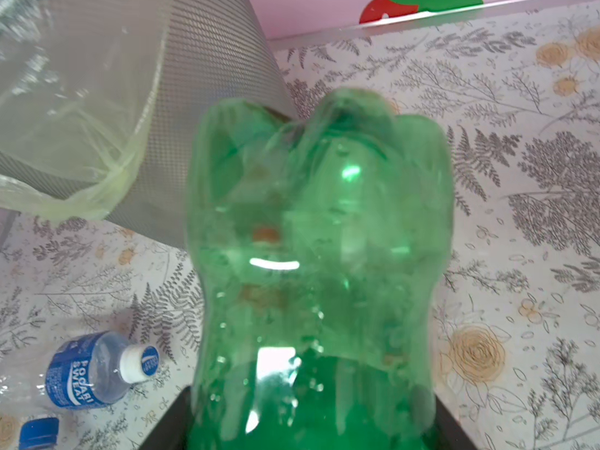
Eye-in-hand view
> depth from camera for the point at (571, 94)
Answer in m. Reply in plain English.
From the viewpoint of this photo, the point at (571, 94) is 0.336 metres away.
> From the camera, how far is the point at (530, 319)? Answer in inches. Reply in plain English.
From the lens, the point at (530, 319) is about 11.4 inches away.
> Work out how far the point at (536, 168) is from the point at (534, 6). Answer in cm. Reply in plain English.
The direct distance between the point at (536, 168) and the point at (534, 6) works out to 18.9 centimetres.
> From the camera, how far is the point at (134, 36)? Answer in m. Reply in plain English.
The point at (134, 36) has a depth from the camera of 0.180 metres.
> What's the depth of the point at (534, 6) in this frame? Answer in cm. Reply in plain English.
The distance between the lens and the point at (534, 6) is 38.1 centimetres.
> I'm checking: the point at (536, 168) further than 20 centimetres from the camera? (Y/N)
Y.
